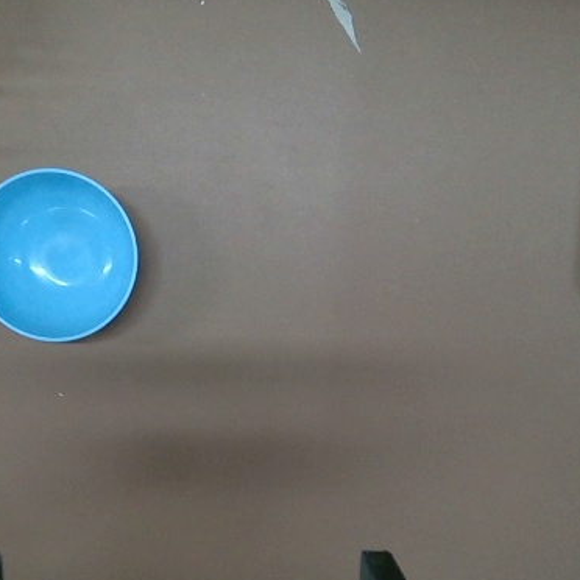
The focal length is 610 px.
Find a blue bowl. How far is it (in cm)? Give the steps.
Pixel: (52, 242)
Edges: (53, 169), (53, 340)
Size in pixels = 340 − 169 = 171 px
Actual size ≈ 13.6 cm
Distance = focal length × actual size ÷ size in pixels = 610 × 13.6 ÷ 171 = 48.5 cm
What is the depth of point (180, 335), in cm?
53.0
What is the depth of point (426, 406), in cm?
53.4
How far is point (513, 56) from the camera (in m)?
0.491
